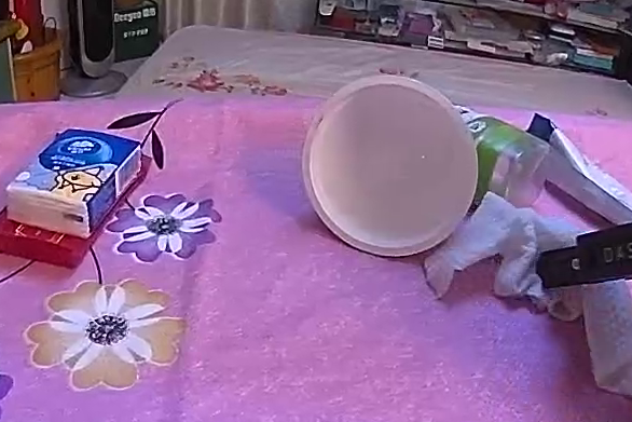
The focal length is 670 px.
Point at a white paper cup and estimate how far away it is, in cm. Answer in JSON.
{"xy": [392, 159], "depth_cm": 33.7}
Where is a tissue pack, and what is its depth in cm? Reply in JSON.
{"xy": [68, 188], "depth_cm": 33.3}
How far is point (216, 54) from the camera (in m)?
2.183
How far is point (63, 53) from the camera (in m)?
2.279
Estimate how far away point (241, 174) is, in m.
0.406
